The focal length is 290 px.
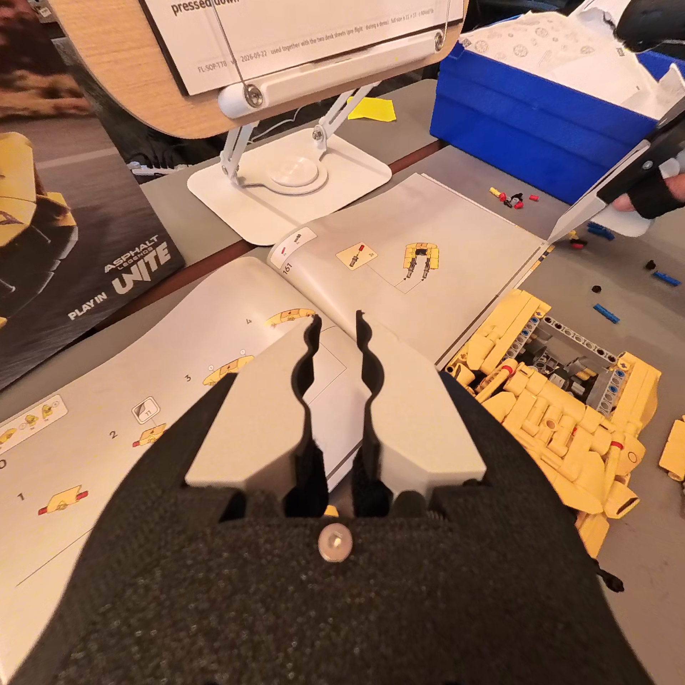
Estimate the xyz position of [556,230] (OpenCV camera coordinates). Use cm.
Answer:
(22.9, -12.0, 30.8)

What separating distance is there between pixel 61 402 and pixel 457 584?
28.0 cm

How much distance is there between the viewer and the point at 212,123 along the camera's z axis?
0.635 feet

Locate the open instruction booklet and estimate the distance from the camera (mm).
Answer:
(400, 237), 319 mm

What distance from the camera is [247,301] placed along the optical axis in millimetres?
233

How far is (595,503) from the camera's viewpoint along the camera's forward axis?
0.138m

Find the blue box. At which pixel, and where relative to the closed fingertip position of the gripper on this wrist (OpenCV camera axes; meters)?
[537,107], offset (0.225, -0.256, 0.178)

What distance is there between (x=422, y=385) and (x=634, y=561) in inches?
8.89

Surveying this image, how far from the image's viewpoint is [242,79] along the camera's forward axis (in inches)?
6.87

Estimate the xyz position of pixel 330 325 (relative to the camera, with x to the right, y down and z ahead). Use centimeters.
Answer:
(-1.0, -1.4, 23.4)

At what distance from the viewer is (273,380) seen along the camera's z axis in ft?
0.298

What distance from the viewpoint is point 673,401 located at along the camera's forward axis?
240 mm

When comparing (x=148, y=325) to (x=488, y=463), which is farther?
(x=148, y=325)

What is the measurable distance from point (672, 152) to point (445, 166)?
0.238m

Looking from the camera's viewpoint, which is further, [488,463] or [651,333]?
[651,333]

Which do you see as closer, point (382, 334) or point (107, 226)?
point (382, 334)

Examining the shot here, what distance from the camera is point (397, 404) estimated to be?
3.26 inches

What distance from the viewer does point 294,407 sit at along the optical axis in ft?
0.267

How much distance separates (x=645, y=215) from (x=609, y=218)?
0.086ft
